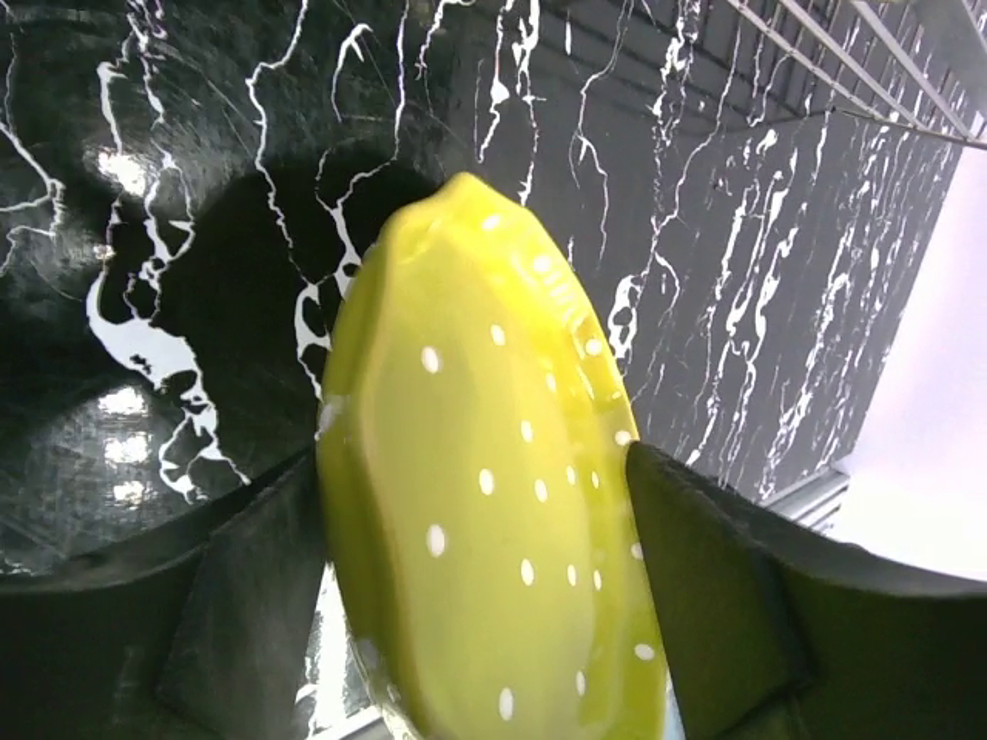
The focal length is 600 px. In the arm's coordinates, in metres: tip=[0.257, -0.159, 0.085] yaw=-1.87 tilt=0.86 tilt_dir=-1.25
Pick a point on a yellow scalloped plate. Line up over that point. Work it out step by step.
Yellow scalloped plate: at (485, 548)
Going straight down, the gripper lands at: (332, 364)
Offset right in the image ≈ -0.011 m (as if seen from straight overhead; perspective puts the point's pixel right of the landing spot)
Offset up in the image ≈ -0.016 m
Image right, in the arm's axes = (cos(yaw), sin(yaw)) = (cos(-1.87), sin(-1.87)) = (-0.295, -0.956)
Image up, in the arm's axes = (-sin(yaw), cos(yaw)) = (0.956, -0.295)
Move = offset right * image right + offset up * image up = -0.011 * (-0.295, -0.956) + (-0.016) * (0.956, -0.295) = (-0.012, 0.015) m
New position = tip + move = (0.257, -0.159) + (-0.012, 0.015) = (0.245, -0.144) m
Length of the move = sqrt((-0.012)^2 + 0.015^2) = 0.019 m
Lined up before moving (within 0.02 m)? 0.019 < 0.02, so yes
